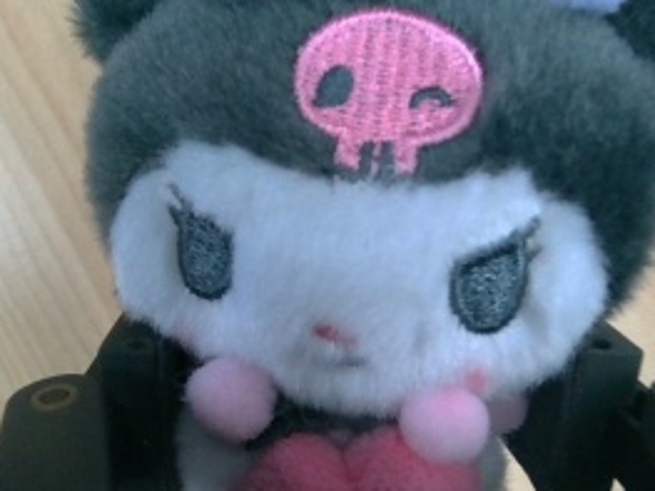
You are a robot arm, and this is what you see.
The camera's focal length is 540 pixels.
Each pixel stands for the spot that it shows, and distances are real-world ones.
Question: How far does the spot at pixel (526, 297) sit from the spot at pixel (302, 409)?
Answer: around 3.1 centimeters

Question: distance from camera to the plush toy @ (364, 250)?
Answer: around 6.2 centimeters

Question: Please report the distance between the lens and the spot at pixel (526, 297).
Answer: around 6.5 centimeters

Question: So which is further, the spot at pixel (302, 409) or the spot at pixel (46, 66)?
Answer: the spot at pixel (46, 66)

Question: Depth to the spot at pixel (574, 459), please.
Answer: around 7.7 centimeters

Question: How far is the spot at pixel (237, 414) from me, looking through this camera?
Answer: around 6.8 centimeters

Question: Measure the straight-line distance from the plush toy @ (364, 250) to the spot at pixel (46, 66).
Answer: around 22.8 centimeters

